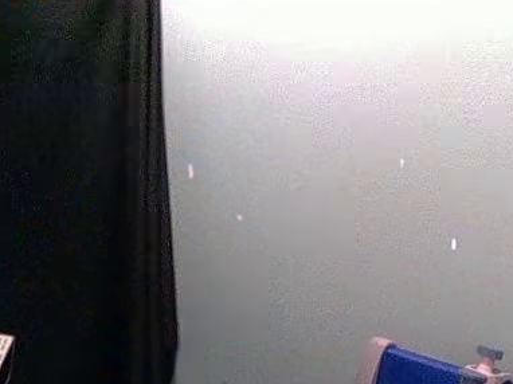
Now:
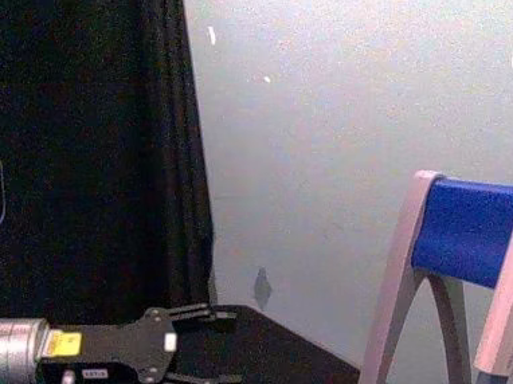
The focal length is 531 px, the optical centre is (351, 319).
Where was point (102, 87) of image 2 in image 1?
[82, 212]
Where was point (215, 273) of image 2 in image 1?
[177, 383]
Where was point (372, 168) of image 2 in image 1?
[332, 311]
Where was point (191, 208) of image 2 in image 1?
[157, 322]
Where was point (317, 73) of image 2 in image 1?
[285, 222]
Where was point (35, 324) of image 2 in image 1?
out of view
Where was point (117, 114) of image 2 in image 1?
[93, 236]
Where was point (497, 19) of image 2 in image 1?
[439, 210]
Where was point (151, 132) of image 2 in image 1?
[124, 251]
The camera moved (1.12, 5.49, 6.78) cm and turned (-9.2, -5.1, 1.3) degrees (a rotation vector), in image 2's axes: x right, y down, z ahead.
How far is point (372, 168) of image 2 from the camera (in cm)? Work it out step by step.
Same point in image 1: (332, 311)
Lens distortion: small
Corrected for the turn = (332, 311) rotated by (9.2, 5.1, -1.3) degrees = (378, 225)
Shift in y = 225 - 168 = 57 px
Pixels from centre = 225 - 319 = -94 px
Depth = (focal length * move down - pixels from centre * move ahead) / shift = (531 * 5.49 - (-94) * 6.78) / 57 = (2915.19 - (-637.32)) / 57 = 3552.51 / 57 = 62.3 cm
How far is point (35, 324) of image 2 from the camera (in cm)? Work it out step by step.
Same point in image 1: out of view, so can't triangulate
Depth ~ 40.0 cm
